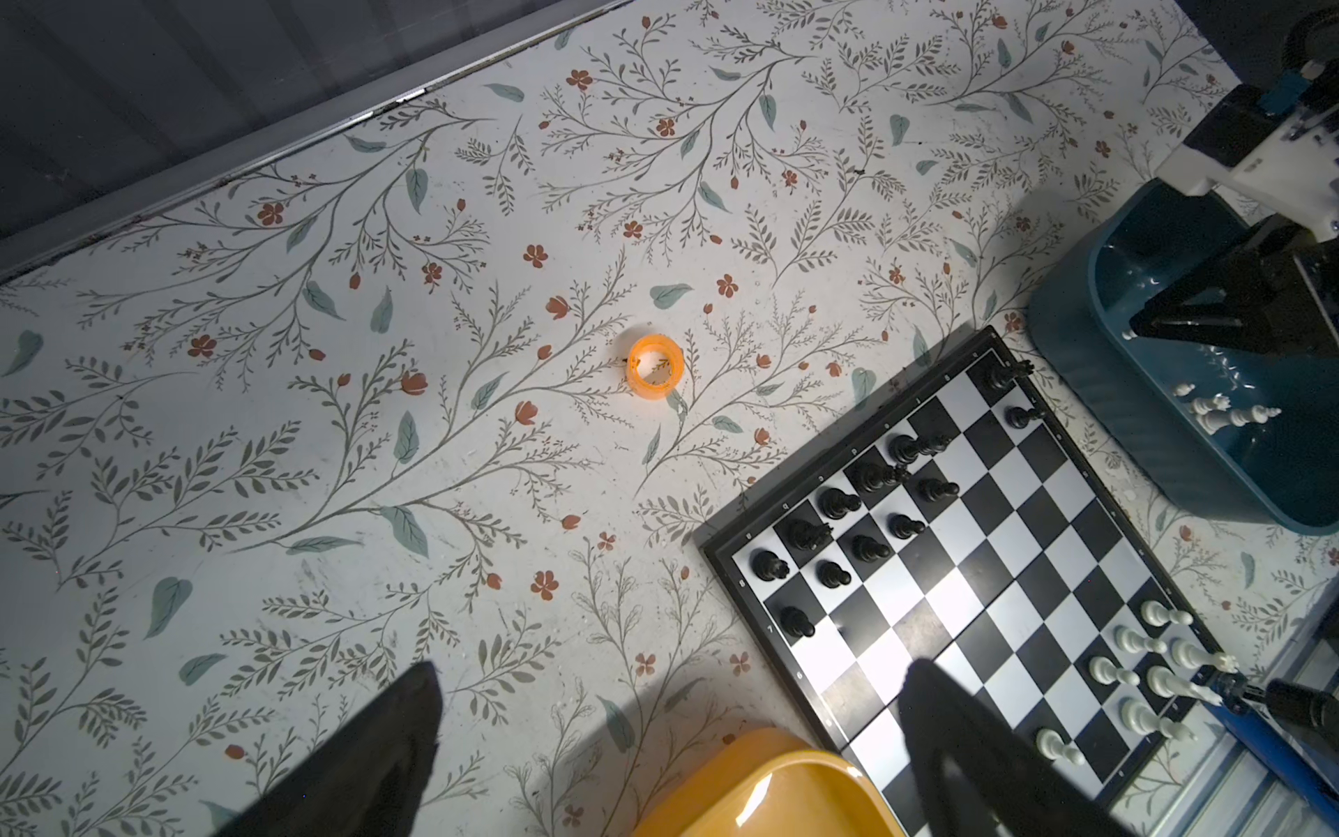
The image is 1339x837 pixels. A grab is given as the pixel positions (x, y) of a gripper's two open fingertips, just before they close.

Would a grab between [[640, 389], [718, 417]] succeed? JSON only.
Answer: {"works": false, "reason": "finger_hits_object"}

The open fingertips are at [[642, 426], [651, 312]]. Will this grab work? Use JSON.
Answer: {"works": true}

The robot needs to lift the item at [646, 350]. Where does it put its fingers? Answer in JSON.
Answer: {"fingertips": [[615, 352], [693, 386]]}

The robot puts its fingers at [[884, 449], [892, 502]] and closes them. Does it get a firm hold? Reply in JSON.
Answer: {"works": true}

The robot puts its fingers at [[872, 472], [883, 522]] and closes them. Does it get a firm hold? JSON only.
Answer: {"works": false, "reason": "slips"}

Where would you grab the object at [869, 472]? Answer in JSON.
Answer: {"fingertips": [[877, 452], [890, 501]]}

